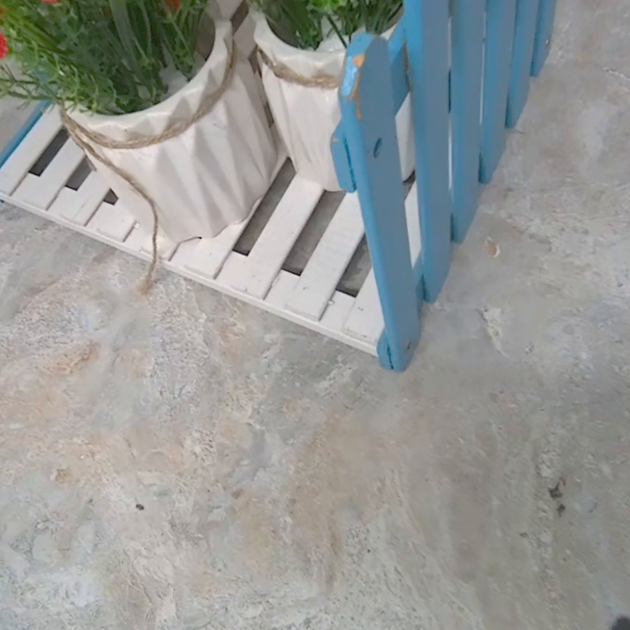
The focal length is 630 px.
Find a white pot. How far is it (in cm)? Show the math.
Location: (205, 173)
Edge pixels: (115, 191), (258, 93)
Apparent size = sqrt((258 - 115)^2 + (191 - 93)^2) = 173 px
Actual size ≈ 8.3 cm
Depth = focal length * actual size / apparent size = 630 * 8.3 / 173 = 30.2 cm
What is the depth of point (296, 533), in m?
0.279
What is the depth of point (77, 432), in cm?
32.9
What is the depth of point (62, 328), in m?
0.363
